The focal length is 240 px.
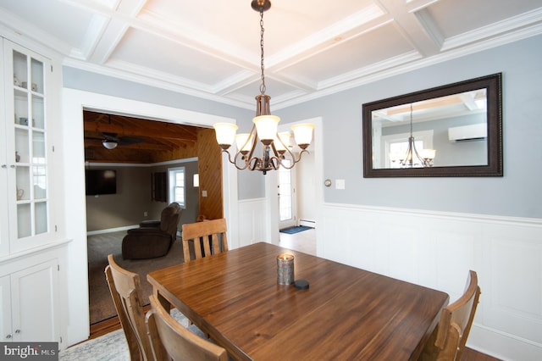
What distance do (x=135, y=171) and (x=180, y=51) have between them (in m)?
7.08

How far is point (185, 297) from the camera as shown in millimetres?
1315

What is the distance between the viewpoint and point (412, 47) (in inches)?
82.6

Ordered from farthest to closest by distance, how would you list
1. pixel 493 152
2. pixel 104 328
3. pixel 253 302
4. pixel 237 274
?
pixel 104 328 > pixel 493 152 > pixel 237 274 > pixel 253 302

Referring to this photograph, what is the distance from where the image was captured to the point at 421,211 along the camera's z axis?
2346 mm

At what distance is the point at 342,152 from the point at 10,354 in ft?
11.2

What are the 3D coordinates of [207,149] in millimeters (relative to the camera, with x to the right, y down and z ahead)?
(-1327, -641, 4969)

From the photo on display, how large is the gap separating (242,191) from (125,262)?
2.74 meters

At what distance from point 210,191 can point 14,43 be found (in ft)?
11.0

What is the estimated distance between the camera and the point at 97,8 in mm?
1509

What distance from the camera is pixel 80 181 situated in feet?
7.22

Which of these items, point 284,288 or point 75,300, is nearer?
point 284,288

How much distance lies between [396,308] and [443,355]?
1.45 ft

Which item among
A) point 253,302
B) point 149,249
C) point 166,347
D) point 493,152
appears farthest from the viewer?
point 149,249

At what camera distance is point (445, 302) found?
1229 mm

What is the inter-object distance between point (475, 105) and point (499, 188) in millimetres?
725

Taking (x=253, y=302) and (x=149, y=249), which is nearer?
(x=253, y=302)

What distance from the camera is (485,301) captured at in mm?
2025

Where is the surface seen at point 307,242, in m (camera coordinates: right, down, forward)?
(0.81, 1.38, 5.29)

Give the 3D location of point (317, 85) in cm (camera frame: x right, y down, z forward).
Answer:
(58, -120, 303)

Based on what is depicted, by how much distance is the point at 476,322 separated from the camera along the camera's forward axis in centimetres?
206

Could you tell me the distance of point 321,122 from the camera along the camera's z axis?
3.15 metres

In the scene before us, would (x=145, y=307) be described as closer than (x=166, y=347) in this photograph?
No
